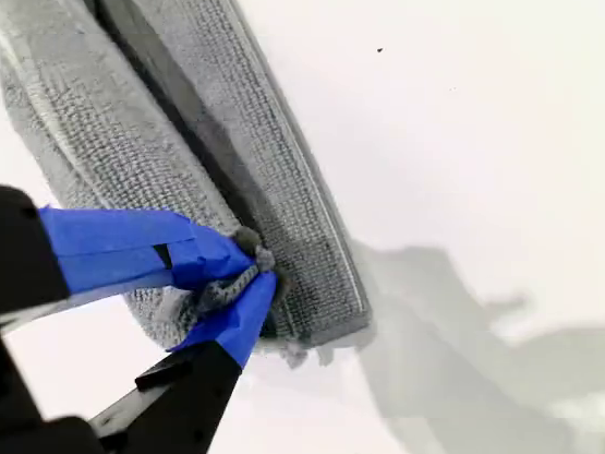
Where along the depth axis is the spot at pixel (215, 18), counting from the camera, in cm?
12.7 centimeters.

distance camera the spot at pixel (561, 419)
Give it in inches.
5.2 inches.

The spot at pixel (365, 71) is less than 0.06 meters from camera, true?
No.

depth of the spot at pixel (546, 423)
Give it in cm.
13.3 centimeters.

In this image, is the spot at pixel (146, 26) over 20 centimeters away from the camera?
No.

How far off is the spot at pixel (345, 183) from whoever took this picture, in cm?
13.2 centimeters.

